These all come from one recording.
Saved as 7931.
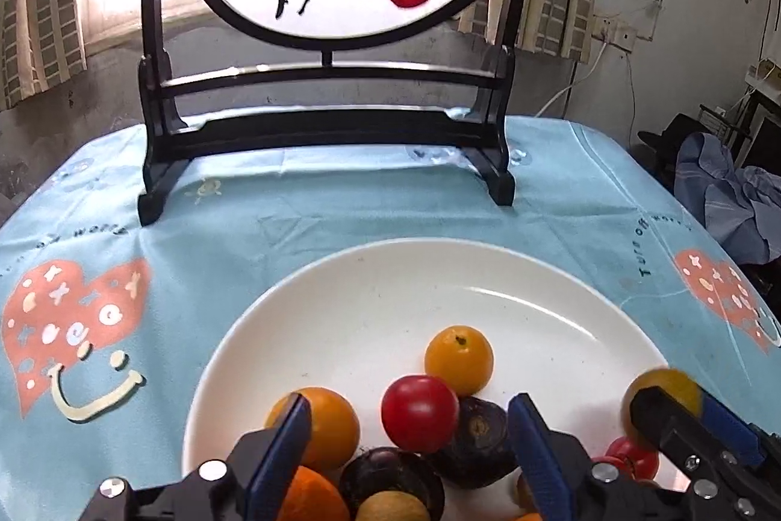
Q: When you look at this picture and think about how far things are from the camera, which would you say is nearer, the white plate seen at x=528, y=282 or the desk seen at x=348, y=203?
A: the white plate
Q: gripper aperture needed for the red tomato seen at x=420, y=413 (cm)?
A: about 3.0 cm
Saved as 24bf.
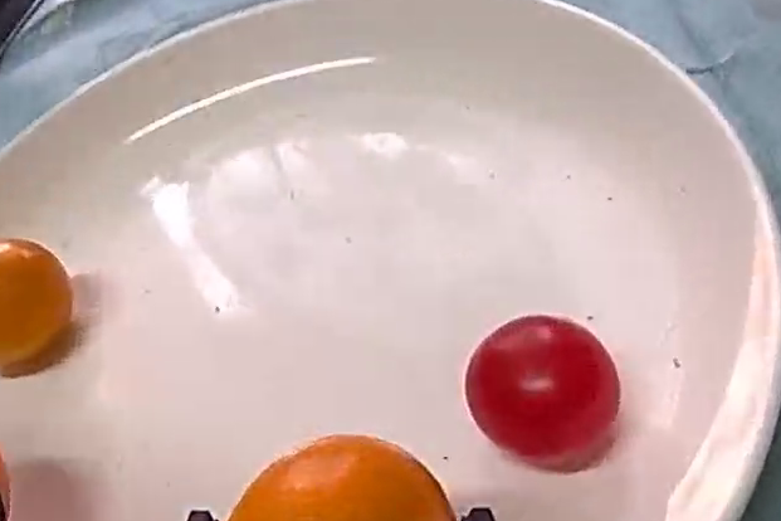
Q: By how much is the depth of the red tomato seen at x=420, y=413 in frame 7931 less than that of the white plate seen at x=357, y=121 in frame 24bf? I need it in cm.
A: 10.7 cm
